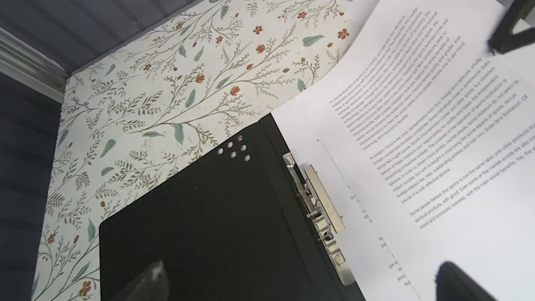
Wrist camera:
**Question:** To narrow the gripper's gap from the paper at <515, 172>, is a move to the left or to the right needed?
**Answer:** right

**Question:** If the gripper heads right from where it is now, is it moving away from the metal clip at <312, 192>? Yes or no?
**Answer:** no

